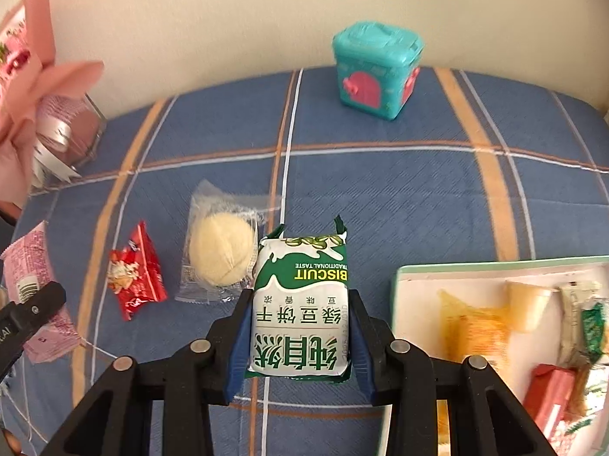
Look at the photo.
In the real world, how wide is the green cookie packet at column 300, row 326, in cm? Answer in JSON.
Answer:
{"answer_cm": 3.8}
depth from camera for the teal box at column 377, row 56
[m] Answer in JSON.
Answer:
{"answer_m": 0.196}
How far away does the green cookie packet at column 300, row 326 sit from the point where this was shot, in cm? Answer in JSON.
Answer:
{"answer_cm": 9.8}
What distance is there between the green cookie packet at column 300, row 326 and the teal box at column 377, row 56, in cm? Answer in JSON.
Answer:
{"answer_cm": 22.6}
